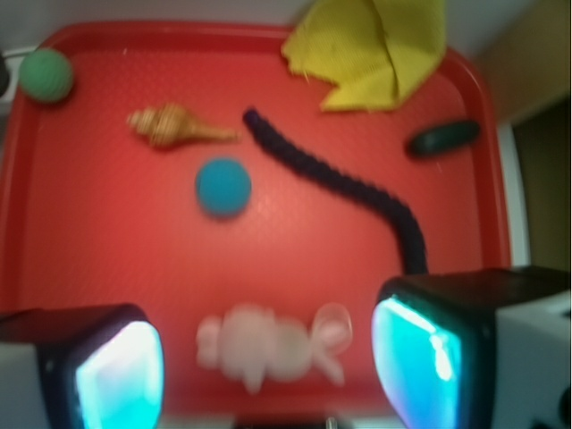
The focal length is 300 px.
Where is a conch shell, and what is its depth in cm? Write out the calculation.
Pixel: (170, 124)
Edge pixels: (180, 105), (184, 140)
Span in pixels = sqrt((184 - 180)^2 + (140 - 105)^2) = 35 px
Actual span ≈ 2.5 cm
Depth = focal length * actual span / span in pixels = 300 * 2.5 / 35 = 21.4 cm
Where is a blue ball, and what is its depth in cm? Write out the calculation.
Pixel: (223, 180)
Edge pixels: (223, 158), (223, 216)
Span in pixels = 216 - 158 = 58 px
Actual span ≈ 4.2 cm
Depth = focal length * actual span / span in pixels = 300 * 4.2 / 58 = 21.7 cm
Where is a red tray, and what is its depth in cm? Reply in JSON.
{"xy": [104, 225], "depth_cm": 22.1}
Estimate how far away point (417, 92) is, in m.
0.255
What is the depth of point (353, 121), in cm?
24.8
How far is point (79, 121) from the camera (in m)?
0.228
